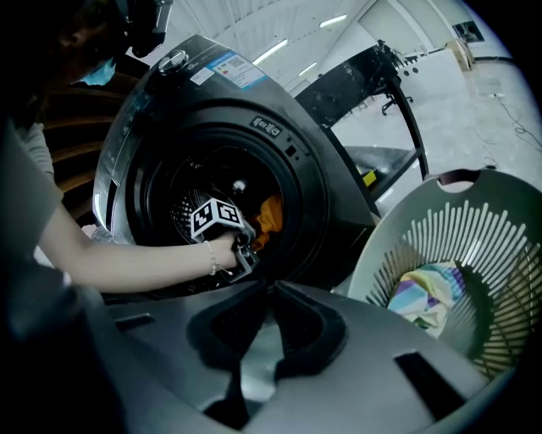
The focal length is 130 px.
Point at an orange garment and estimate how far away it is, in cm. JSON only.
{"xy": [269, 219], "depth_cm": 35.2}
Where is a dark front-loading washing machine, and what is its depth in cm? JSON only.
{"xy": [206, 127], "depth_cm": 19.2}
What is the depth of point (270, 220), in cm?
35.1
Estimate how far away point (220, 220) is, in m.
0.216
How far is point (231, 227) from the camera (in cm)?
24.9
